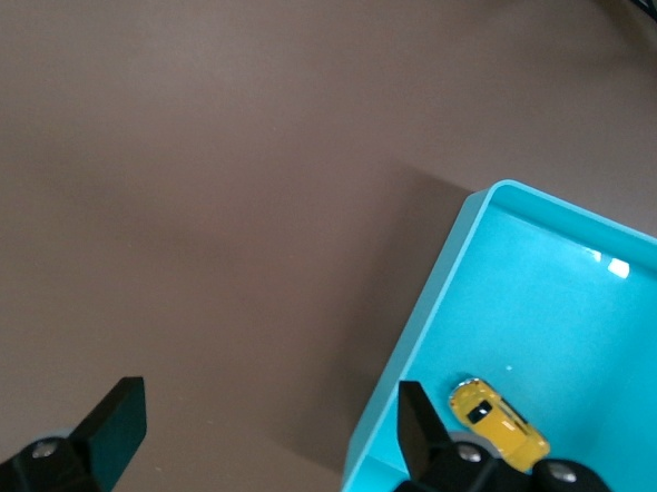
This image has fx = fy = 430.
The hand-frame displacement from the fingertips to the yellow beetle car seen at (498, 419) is 19.6 centimetres right, 14.2 centimetres down and 22.1 centimetres forward.
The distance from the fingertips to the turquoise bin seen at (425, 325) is 20.0 centimetres.
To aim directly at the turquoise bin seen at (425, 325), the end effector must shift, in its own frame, down.
